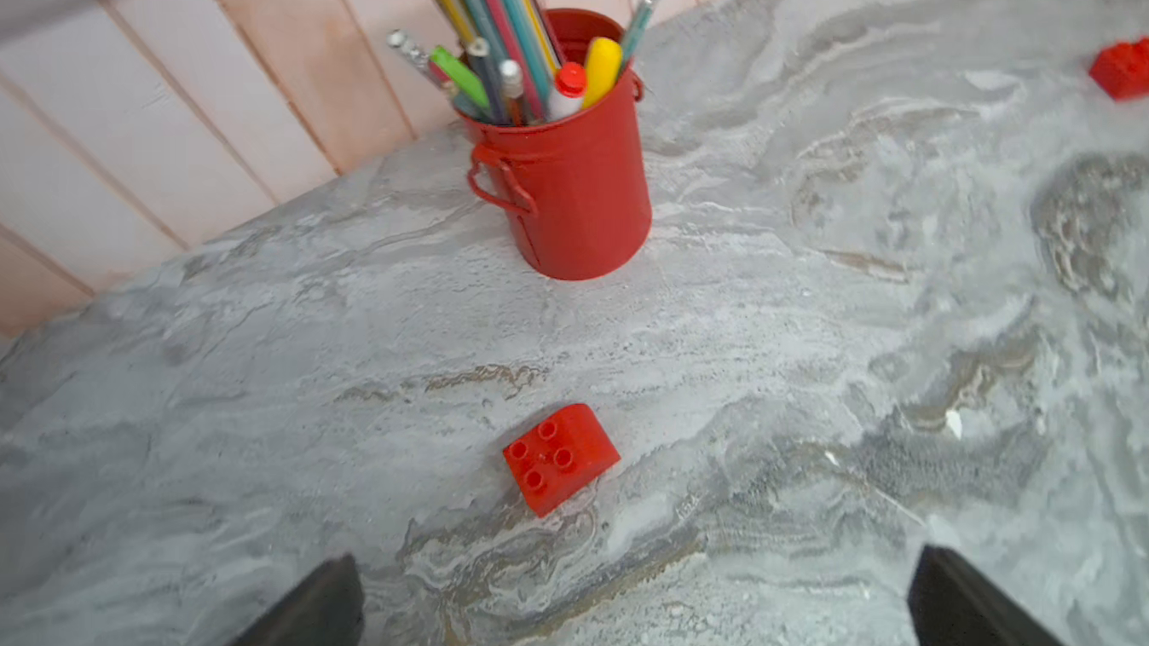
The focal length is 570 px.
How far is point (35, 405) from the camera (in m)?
0.35
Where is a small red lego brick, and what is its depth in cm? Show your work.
Pixel: (563, 454)
Opposite edges: (518, 486), (601, 429)
Apparent size = sqrt((601 - 518)^2 + (486 - 429)^2) = 101 px
Real size: about 4.5 cm
Distance = focal length * real size / apparent size = 570 * 4.5 / 101 = 25.4 cm
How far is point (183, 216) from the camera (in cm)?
40.6
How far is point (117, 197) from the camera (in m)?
0.38
